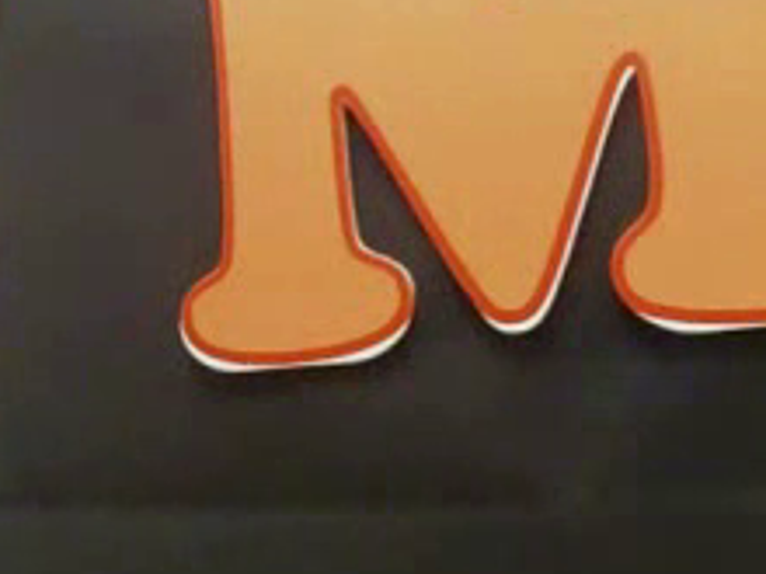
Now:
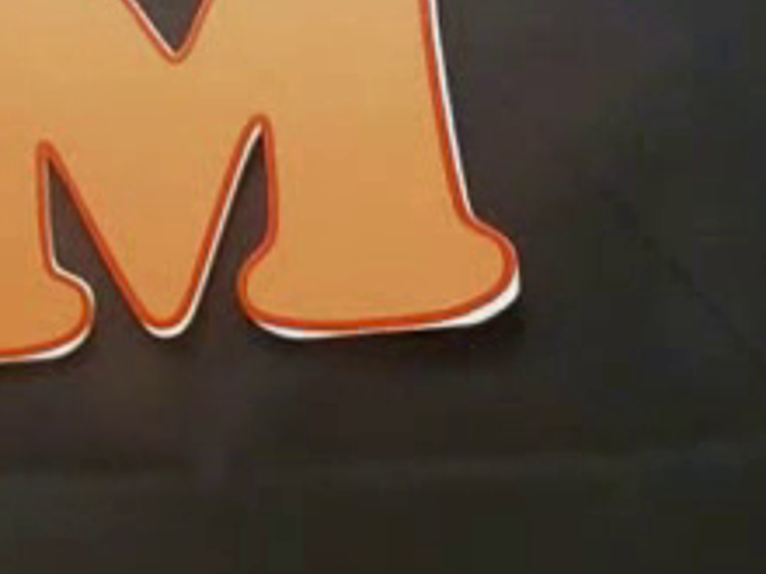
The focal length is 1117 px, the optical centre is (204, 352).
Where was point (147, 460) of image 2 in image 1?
[472, 490]
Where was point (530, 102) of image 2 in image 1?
out of view
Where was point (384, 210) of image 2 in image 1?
out of view
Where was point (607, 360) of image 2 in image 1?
out of view
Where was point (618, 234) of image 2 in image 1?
out of view
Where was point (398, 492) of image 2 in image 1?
out of view
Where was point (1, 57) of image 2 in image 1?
out of view
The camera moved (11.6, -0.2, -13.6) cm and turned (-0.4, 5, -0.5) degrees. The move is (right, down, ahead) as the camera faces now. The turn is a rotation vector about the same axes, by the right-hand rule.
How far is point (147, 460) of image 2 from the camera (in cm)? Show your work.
Same point in image 1: (472, 490)
Lens distortion: too large to triangulate
Estimated depth ≈ 62.8 cm
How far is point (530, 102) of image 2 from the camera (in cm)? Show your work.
Same point in image 1: out of view, so can't triangulate
Estimated depth ≈ 53.1 cm
